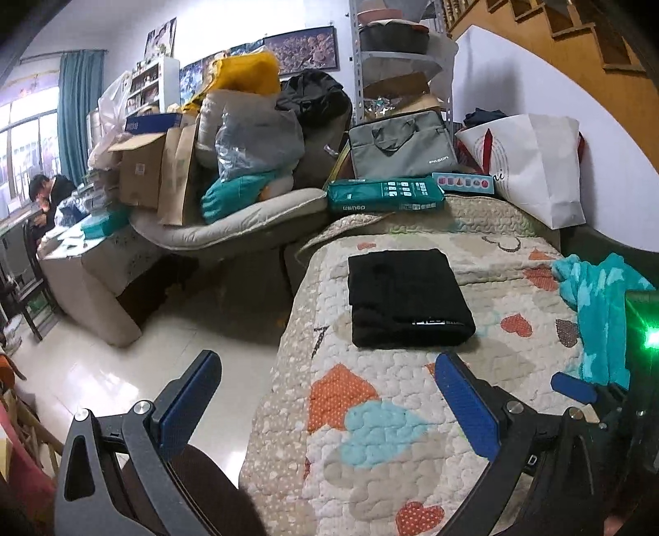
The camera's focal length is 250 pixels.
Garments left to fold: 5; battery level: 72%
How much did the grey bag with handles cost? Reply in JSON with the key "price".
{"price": "cannot tell from the photo"}

The cluttered sofa @ 206,165 — depth? Reply in plain English.
Seen from the camera, the cluttered sofa @ 206,165 lies at a depth of 78.3 centimetres.

Checking: how far is the grey laptop bag @ 402,144 from the cluttered sofa @ 206,165? Reply in plain English.
The actual distance between the grey laptop bag @ 402,144 and the cluttered sofa @ 206,165 is close to 71.8 centimetres.

Would the quilted heart-print bed cover @ 371,412 be farther from the viewpoint than point 333,184? Reply YES or NO.
NO

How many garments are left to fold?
There are 5 garments left to fold.

Compare the depth of the green package @ 385,196 and point 290,101; which is closer to the camera? Reply in plain English.
Between the green package @ 385,196 and point 290,101, the one closer to the camera is the green package @ 385,196.

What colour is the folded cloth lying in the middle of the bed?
The folded cloth is black.

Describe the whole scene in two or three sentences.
A cluttered indoor room has a quilted bed cover in the foreground with a folded piece of cloth lying on it, and gripper jaws reach in from the bottom of the view. Behind it, bags, boxes and other belongings are piled on a padded seat and around a metal shelf. On the left, a person sits near a window, and a staircase rises at the upper right.

